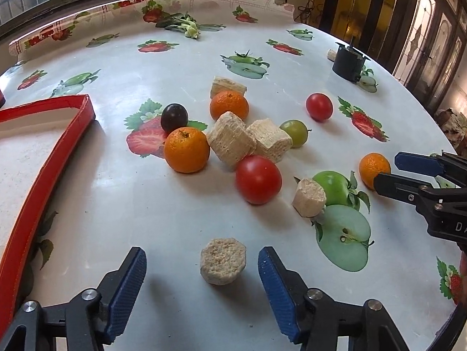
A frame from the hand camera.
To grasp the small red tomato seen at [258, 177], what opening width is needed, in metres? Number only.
0.030
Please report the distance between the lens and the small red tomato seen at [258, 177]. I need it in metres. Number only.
0.139
